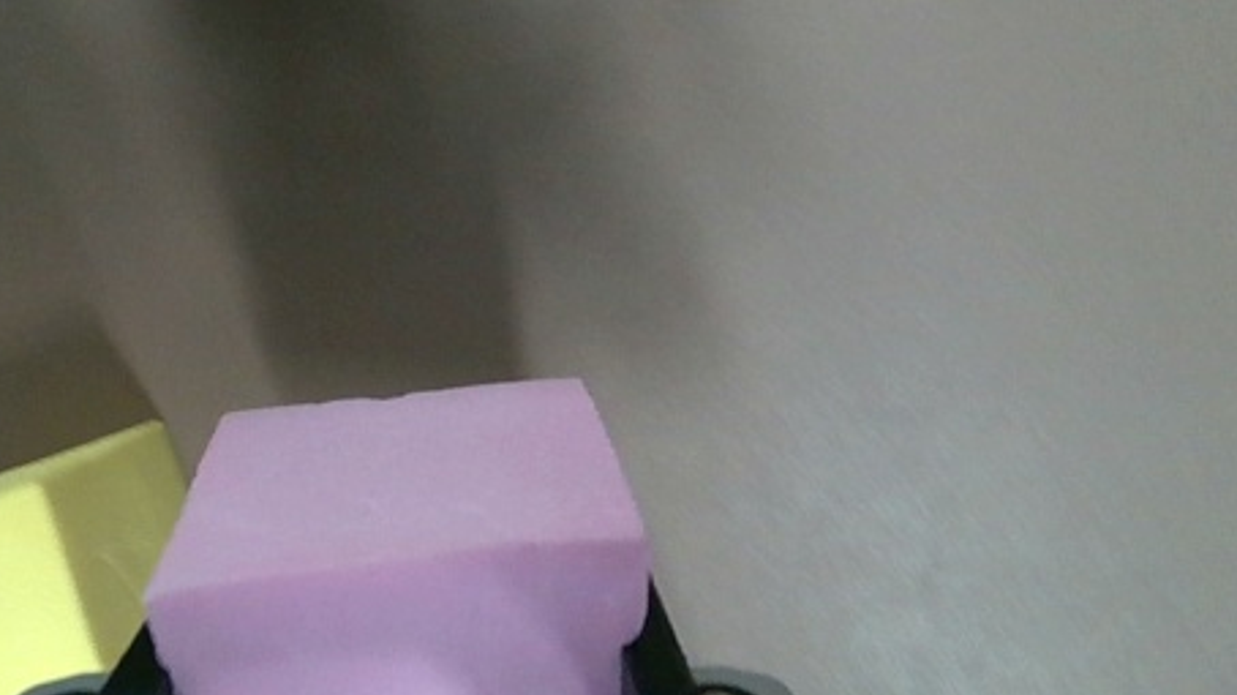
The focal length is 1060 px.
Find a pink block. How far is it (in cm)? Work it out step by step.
Position in the image: (399, 595)
Endpoints: (151, 625), (638, 625)
Span in the image = 638 - 151 = 487 px
Actual span ≈ 6.0 cm
Depth = focal length * actual span / span in the image = 1060 * 6.0 / 487 = 13.1 cm
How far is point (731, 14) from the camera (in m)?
0.261
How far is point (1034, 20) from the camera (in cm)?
24.9
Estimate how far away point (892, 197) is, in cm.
25.5
